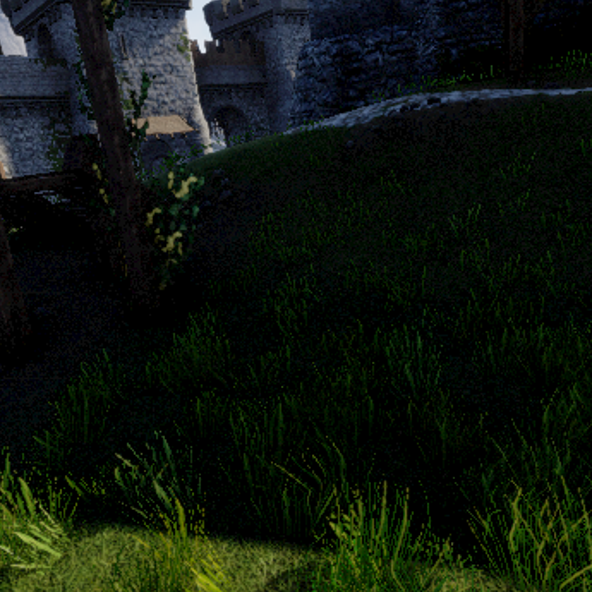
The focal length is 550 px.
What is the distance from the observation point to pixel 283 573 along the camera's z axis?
337 cm

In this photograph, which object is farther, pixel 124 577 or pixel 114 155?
pixel 114 155

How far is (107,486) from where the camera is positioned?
178 inches

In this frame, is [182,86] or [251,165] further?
[182,86]

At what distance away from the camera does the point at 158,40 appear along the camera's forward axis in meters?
42.8

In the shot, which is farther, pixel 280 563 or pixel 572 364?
pixel 572 364

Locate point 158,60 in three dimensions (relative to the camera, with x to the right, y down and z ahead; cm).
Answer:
(-1091, -1862, 4297)

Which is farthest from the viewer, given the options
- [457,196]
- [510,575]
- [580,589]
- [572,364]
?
[457,196]

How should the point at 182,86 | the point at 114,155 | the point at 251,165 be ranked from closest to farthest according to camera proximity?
the point at 114,155 < the point at 251,165 < the point at 182,86

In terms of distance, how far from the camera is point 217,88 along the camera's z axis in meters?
50.2

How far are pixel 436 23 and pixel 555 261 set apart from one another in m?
14.0

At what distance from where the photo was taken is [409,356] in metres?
6.05

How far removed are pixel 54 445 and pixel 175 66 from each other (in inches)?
1742

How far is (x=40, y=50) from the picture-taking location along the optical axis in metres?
42.9

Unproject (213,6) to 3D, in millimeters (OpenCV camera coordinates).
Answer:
(-8564, -29910, 56085)

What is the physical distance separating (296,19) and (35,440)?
5384 cm

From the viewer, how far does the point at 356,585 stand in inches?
117

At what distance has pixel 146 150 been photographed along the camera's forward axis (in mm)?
43669

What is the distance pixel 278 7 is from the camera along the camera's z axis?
4978cm

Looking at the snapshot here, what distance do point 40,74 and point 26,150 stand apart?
5.45m

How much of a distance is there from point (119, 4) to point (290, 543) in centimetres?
4504

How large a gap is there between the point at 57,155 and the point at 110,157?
121 ft

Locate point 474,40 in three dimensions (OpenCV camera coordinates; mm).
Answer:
(5994, -8665, 18650)
